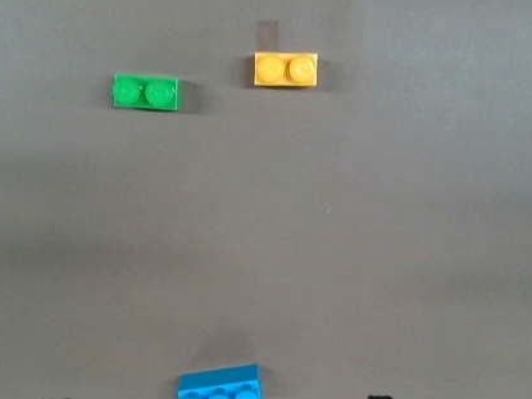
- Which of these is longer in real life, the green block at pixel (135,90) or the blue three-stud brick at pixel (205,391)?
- The blue three-stud brick
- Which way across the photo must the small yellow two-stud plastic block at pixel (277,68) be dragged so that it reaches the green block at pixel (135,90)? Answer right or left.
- Left
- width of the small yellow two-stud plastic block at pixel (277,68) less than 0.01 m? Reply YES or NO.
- NO
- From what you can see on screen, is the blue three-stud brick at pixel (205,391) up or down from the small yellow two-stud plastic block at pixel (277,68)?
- Down
